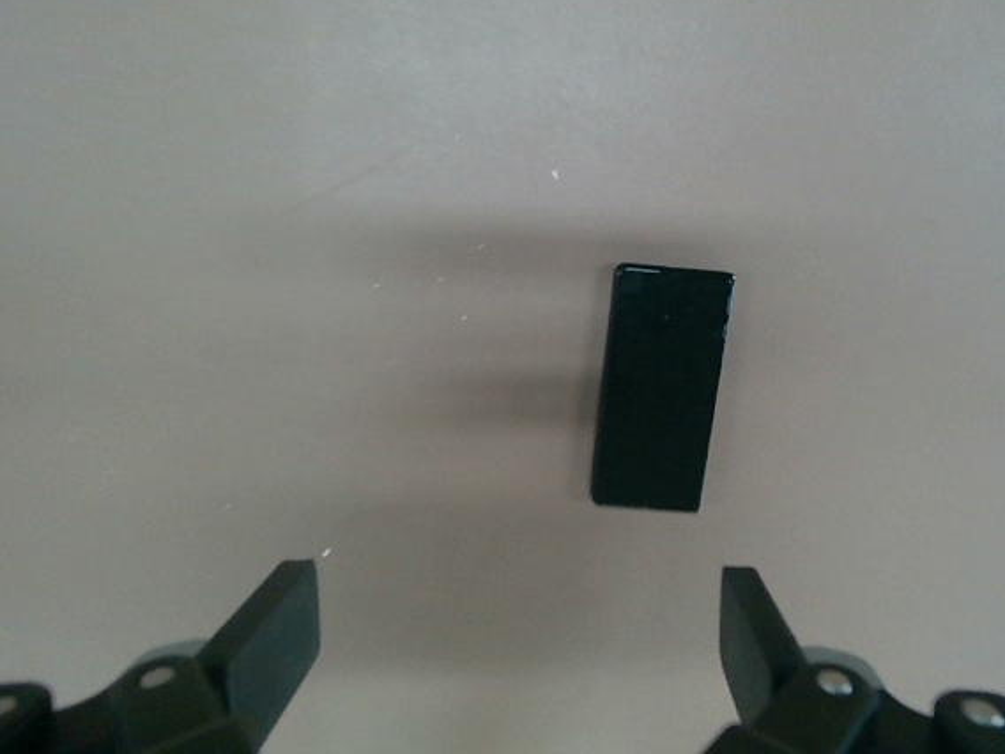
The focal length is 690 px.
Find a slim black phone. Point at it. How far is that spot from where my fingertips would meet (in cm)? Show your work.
Where the fingertips would meet: pixel (525, 581), depth ≈ 16.4 cm
Slim black phone: pixel (669, 312), depth ≈ 41.0 cm
Forward = object depth - fingertip depth = 41.0 - 16.4 = 24.6 cm
Right of the fingertips ≈ 7.0 cm
Down from the fingertips ≈ -7.1 cm
Straight-line distance = sqrt(forward^2 + right^2 + down^2) = sqrt(24.6^2 + 7.0^2 + (-7.1)^2) = 26.5 cm
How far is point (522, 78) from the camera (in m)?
0.38
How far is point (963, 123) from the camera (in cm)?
39.9
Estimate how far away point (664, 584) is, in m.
0.47
